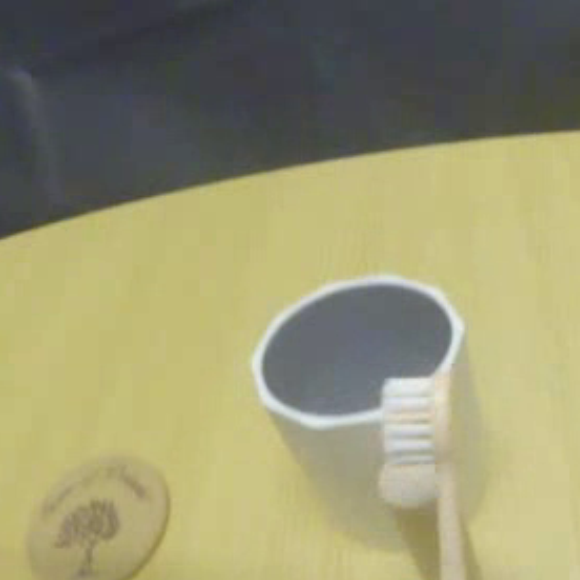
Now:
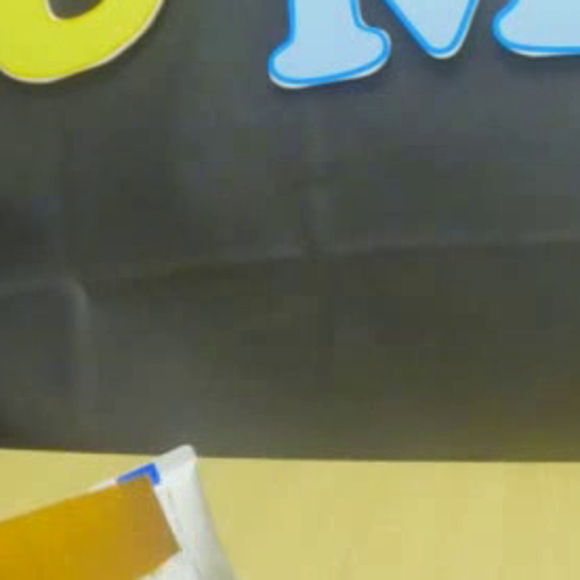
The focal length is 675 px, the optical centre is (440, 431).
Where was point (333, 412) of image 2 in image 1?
[312, 134]
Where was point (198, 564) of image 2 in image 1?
moved
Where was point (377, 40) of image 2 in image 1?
out of view
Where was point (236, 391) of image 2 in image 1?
[208, 134]
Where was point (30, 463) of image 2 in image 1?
[7, 249]
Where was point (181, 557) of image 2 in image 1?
moved
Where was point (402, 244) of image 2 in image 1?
out of view
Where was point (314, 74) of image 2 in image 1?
out of view
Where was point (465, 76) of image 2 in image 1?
out of view
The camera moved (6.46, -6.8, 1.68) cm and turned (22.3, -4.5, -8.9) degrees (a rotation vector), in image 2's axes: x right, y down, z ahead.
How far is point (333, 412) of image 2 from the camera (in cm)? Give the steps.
In image 1: (312, 134)
Lens distortion: too large to triangulate
Depth by eye ≈ 65.3 cm
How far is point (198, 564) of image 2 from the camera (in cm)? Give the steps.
In image 1: it moved, so can't triangulate
Depth by eye ≈ 23.1 cm
